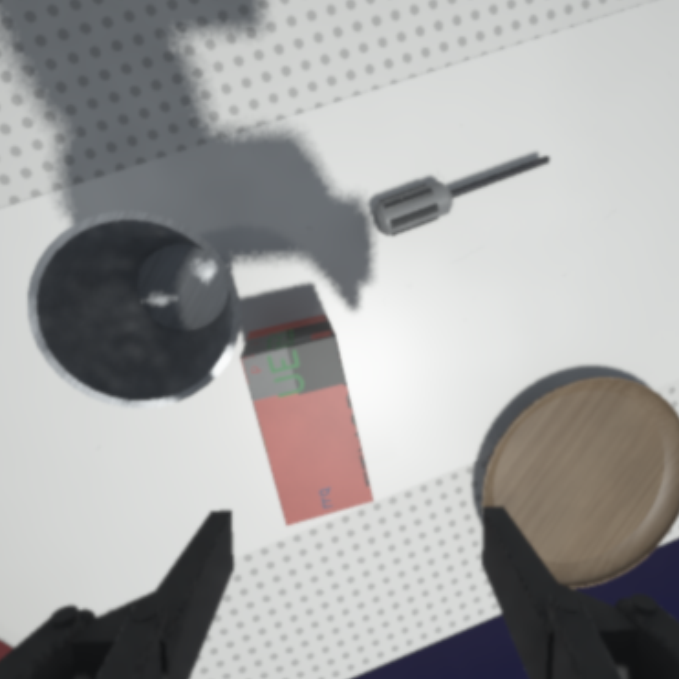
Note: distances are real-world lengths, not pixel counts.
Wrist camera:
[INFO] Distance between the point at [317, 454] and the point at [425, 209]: 13.6 cm
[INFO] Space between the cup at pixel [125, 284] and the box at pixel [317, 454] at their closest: 0.8 cm
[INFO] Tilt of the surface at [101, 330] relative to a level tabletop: 82°
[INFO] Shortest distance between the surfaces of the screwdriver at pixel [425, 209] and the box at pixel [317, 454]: 5.4 cm
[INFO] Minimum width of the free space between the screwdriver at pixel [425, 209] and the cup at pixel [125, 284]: 8.0 cm
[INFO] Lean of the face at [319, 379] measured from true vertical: 90°
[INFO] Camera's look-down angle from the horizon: 76°
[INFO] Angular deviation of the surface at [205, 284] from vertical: 90°
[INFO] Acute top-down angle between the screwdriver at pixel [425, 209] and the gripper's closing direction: 20°
